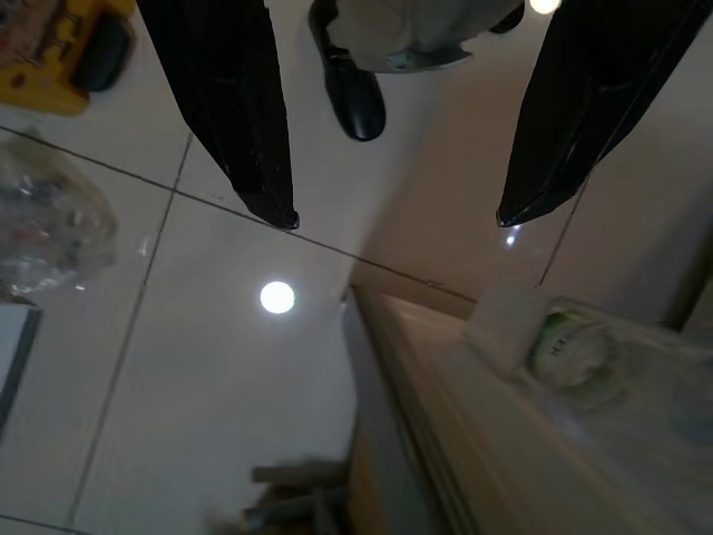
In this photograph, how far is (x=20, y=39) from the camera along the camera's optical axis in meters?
0.503

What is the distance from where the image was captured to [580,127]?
0.252ft

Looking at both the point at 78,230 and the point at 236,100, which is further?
the point at 78,230

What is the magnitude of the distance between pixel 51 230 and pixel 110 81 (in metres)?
0.219

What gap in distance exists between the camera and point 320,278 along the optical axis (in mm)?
699

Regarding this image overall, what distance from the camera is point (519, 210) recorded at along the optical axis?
105mm

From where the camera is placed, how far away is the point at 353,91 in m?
0.646

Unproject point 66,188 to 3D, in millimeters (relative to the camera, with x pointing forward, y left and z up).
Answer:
(611, 395, 100)

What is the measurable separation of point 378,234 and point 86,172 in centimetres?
42.5

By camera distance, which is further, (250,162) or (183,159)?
(183,159)

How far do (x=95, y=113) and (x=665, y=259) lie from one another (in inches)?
39.20

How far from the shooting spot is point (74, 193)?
2.016ft

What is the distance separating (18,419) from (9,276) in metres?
0.231

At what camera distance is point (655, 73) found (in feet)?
0.221

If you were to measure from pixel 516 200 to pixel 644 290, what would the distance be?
91.3 cm

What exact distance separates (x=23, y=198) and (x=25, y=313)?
7.22 inches

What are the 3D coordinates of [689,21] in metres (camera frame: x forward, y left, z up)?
(0.063, -0.046, 0.033)

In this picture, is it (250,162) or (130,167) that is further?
(130,167)

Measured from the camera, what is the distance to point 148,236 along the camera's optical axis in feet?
2.162

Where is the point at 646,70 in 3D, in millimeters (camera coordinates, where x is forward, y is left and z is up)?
(67, -43, 29)

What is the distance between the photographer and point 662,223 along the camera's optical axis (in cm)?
85.0
